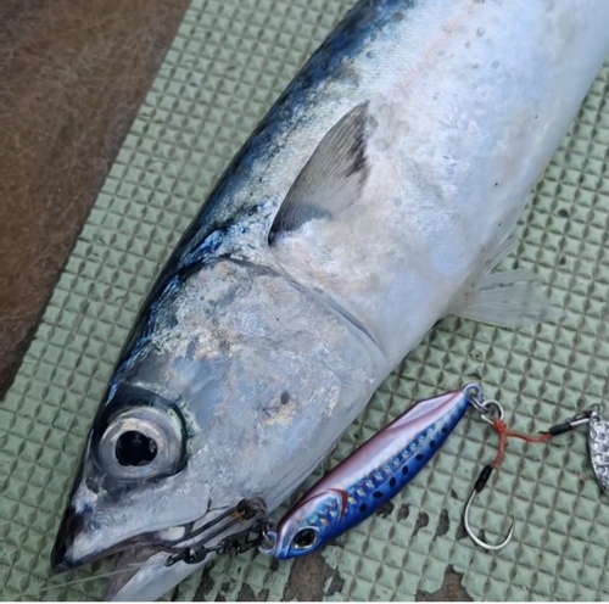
Do you know how wide the metal jig lure at (372, 474) is in meters? -> 0.014 m
Could you tell me how long the assist hook at (487, 469) is in the real world in meters? -> 0.037 m
how far away is the assist hook at (487, 469) from the camera in this shot
Report lengths in meters. -> 0.301 m
Before I go further, how long is the metal jig lure at (372, 474) in meters? -> 0.064 m
